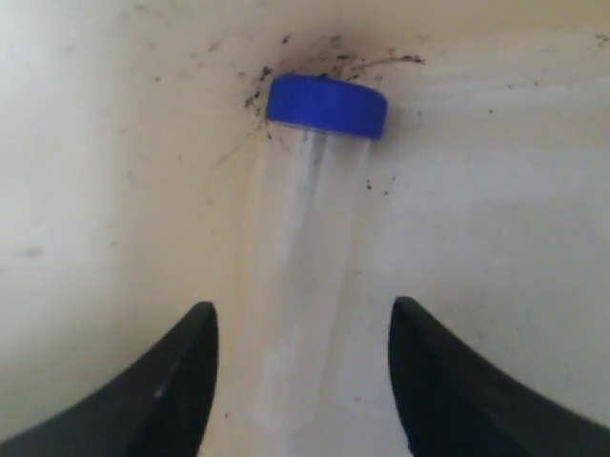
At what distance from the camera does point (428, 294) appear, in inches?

5.7

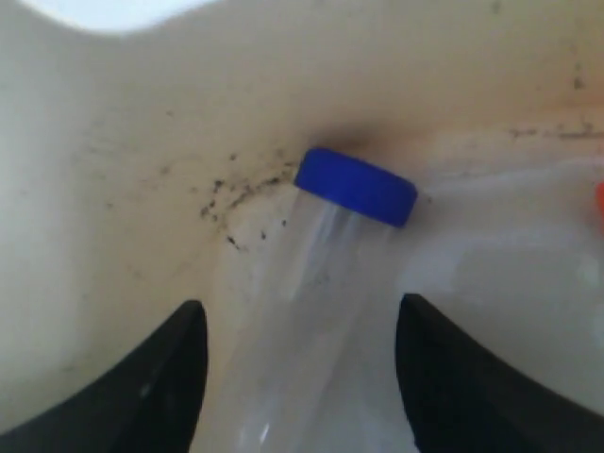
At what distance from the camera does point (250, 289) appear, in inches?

6.4

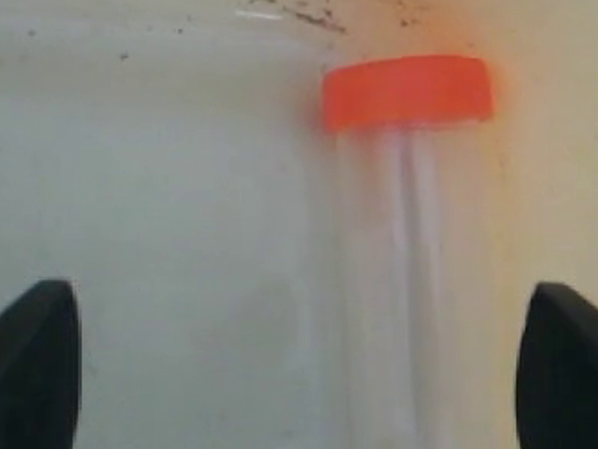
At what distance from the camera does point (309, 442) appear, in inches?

7.5

